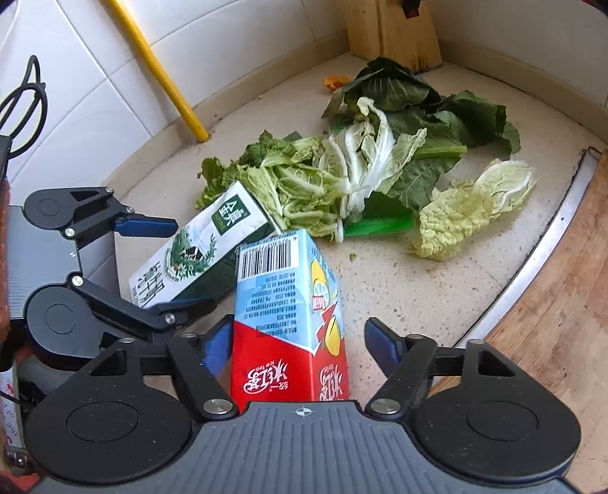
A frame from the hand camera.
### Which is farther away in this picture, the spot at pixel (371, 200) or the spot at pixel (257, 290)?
the spot at pixel (371, 200)

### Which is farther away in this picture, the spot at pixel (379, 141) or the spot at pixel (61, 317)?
the spot at pixel (379, 141)

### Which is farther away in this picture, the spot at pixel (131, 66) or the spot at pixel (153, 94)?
the spot at pixel (153, 94)

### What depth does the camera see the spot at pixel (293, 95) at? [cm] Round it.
38 centimeters

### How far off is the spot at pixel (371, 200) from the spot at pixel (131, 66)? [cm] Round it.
39 centimeters

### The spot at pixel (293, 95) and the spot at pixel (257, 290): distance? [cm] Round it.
36 centimeters

